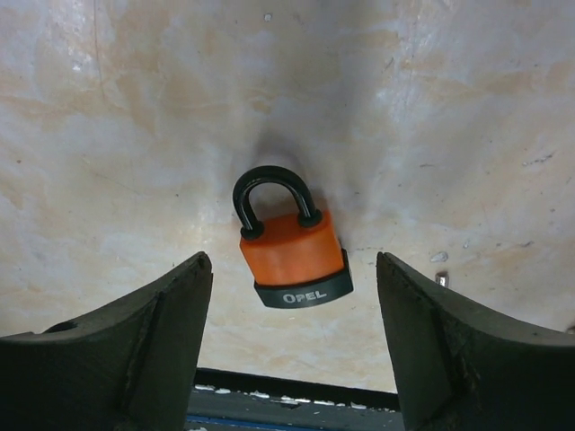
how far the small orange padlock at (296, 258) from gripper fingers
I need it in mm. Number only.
2
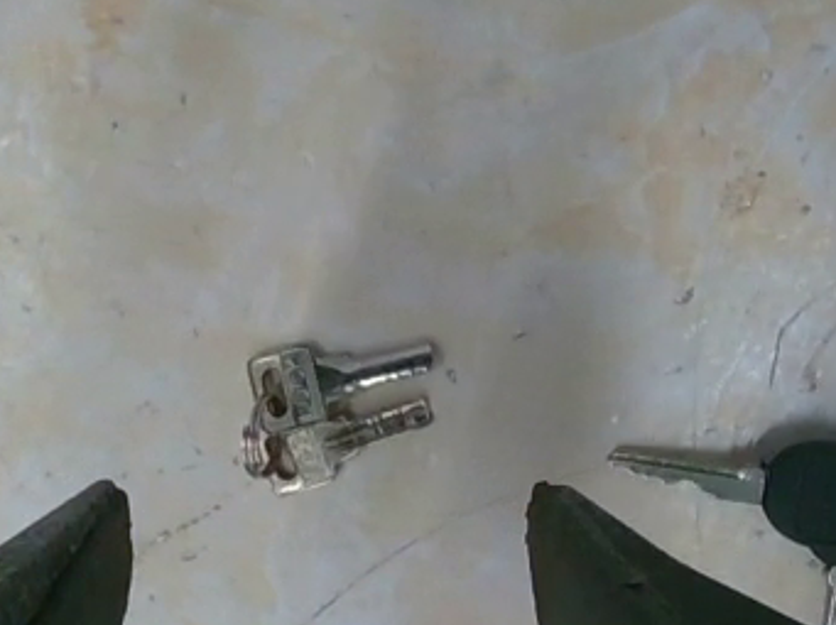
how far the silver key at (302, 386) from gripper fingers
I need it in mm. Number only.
65
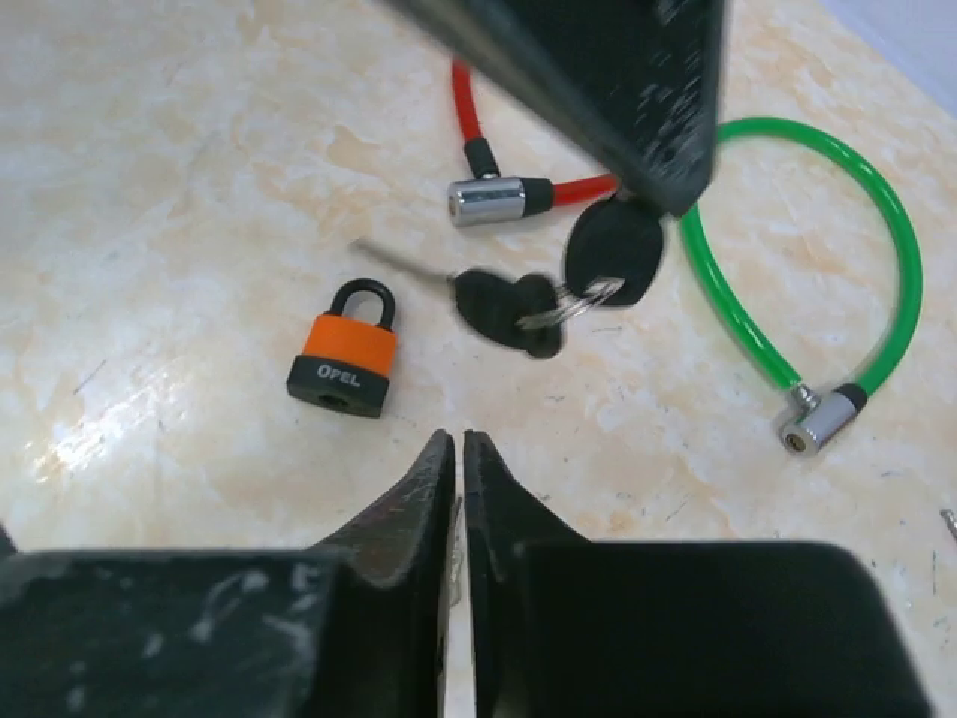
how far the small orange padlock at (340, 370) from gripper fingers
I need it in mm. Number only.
138
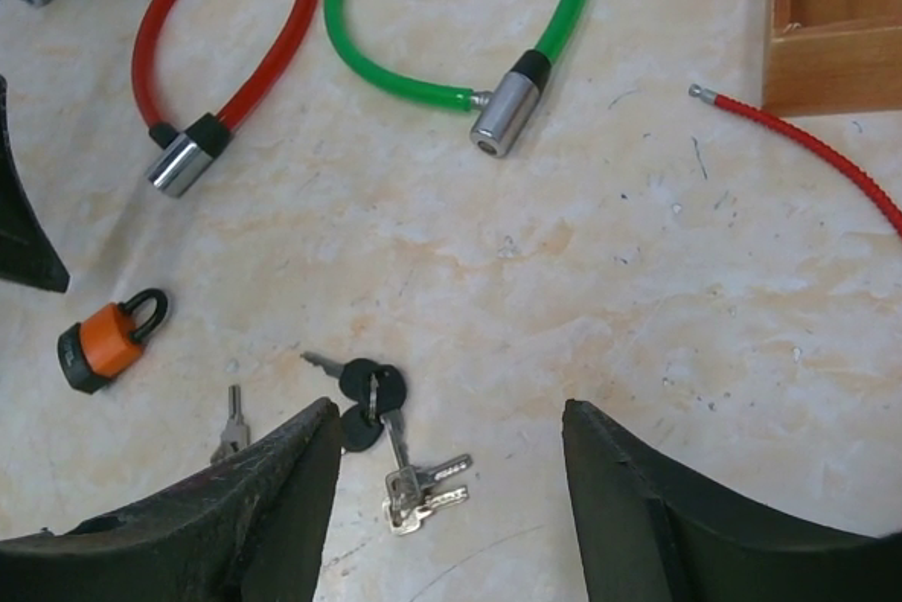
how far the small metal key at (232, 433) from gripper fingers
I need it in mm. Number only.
217
